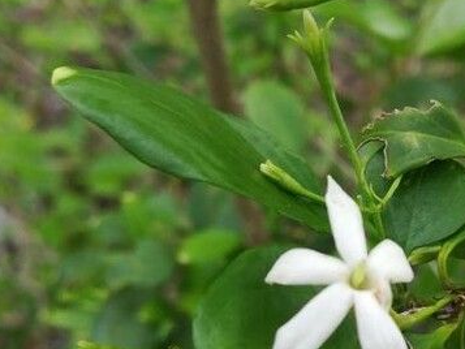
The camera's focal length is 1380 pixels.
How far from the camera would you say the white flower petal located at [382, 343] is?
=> 6.7 in
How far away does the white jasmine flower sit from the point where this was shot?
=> 6.8 in
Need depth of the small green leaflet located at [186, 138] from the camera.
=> 7.3 in
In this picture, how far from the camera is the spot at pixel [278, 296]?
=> 7.4 in
